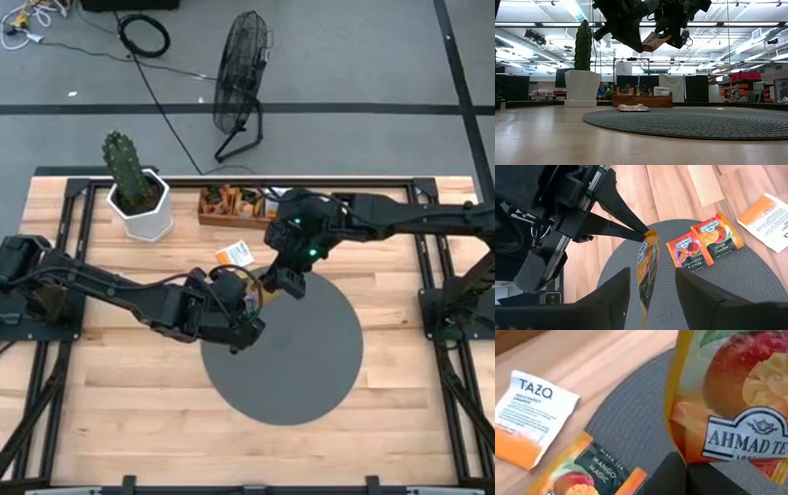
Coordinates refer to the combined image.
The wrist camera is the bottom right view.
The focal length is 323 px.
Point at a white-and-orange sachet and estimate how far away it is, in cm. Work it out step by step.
Location: (523, 415)
Endpoints: (501, 458), (548, 382)
Size in the image = sqrt((548 - 501)^2 + (458 - 382)^2) = 89 px
Actual size ≈ 7.8 cm
Distance = focal length * actual size / size in the image = 323 * 7.8 / 89 = 28.3 cm
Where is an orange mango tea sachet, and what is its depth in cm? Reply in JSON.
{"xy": [761, 361], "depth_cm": 9.3}
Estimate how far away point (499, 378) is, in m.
0.306
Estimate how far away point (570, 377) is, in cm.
30.8
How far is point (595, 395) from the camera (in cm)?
29.9
